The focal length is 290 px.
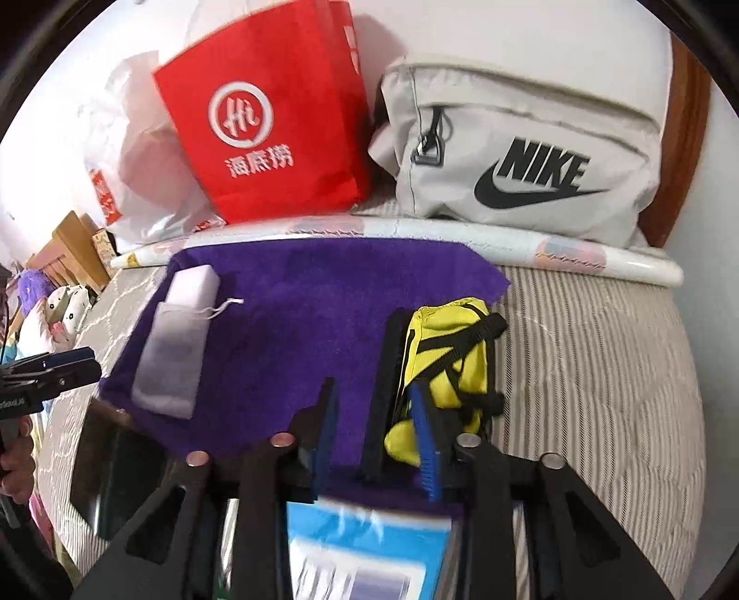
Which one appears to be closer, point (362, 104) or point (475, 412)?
point (475, 412)

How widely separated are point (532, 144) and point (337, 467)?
30.7 centimetres

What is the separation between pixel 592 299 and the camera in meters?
0.22

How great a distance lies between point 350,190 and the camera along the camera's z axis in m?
0.31

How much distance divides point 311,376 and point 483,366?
0.13 meters

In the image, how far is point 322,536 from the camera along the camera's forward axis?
10.1cm

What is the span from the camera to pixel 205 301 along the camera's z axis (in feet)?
0.81

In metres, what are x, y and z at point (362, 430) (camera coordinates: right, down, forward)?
(-0.009, 0.079, 0.183)

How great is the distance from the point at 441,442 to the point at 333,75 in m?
0.30

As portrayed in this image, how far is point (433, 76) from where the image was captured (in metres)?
0.20

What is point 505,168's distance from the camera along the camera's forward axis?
21.6 centimetres

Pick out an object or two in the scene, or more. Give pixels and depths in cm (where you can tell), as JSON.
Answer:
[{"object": "white mesh drawstring pouch", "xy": [171, 360]}, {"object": "black strap", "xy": [384, 393], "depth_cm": 18.9}, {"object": "white foam block", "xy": [194, 286], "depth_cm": 24.8}, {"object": "red Hi paper bag", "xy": [268, 134], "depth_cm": 25.4}, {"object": "purple towel", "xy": [296, 314], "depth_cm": 25.0}, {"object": "blue box", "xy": [365, 554], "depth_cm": 9.4}]

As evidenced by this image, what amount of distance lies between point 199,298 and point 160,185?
8.72 inches

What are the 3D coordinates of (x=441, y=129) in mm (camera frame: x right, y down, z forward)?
(63, -176, 223)

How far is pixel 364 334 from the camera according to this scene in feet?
0.75

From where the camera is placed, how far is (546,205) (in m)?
0.22

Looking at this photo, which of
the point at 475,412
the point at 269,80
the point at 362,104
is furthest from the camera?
the point at 362,104
